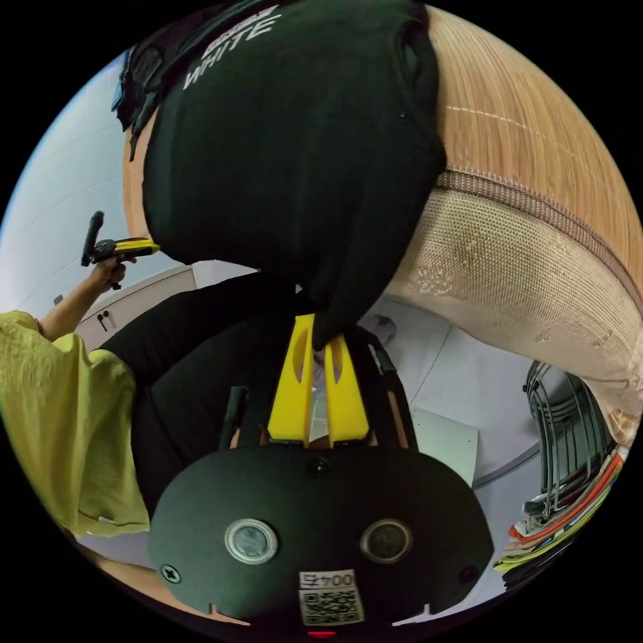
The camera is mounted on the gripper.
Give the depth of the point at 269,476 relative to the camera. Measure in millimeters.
roughly 41 millimeters
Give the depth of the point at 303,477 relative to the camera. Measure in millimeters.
roughly 42 millimeters
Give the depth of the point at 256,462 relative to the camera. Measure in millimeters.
roughly 44 millimeters
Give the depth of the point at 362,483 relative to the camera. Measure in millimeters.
roughly 40 millimeters
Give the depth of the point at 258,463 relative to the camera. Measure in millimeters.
roughly 44 millimeters
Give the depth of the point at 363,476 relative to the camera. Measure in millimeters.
roughly 42 millimeters
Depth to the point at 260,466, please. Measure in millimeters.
roughly 43 millimeters
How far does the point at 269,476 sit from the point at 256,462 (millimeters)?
roughly 6 millimeters
